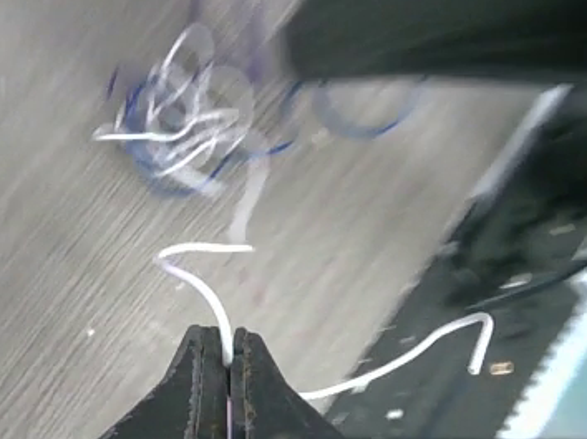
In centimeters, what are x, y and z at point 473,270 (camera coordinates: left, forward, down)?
(-10.5, 39.2, 3.1)

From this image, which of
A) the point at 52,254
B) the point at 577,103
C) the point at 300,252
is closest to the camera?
the point at 52,254

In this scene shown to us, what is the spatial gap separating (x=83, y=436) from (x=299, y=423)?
0.251 m

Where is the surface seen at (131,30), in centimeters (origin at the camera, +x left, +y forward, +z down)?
(8.0, 32.3, -9.3)

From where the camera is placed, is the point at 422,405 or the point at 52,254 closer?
the point at 52,254

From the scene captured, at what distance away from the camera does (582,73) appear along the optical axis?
13.6 cm

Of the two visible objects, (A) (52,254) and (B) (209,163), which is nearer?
(A) (52,254)

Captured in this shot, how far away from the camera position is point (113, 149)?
1.037 feet

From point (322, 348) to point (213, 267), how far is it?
7.7 cm

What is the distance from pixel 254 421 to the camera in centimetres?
8.8

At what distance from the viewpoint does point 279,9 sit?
1.168 ft

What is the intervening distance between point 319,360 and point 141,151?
146 millimetres

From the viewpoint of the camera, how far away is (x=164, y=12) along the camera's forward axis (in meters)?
0.331

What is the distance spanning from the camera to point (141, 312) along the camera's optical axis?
317mm

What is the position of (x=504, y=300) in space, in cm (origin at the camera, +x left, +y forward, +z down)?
(-12.6, 40.0, 4.9)

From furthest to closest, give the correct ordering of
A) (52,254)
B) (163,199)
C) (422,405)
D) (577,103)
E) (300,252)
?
(577,103) → (422,405) → (300,252) → (163,199) → (52,254)

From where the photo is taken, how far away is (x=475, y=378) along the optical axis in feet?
1.286

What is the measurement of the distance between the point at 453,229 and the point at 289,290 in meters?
0.111

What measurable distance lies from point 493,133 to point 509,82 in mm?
278

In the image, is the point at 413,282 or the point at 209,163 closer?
the point at 209,163

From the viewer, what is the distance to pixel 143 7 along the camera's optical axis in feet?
1.071

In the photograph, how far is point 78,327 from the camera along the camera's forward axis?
0.305 m

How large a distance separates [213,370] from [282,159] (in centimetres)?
24.8
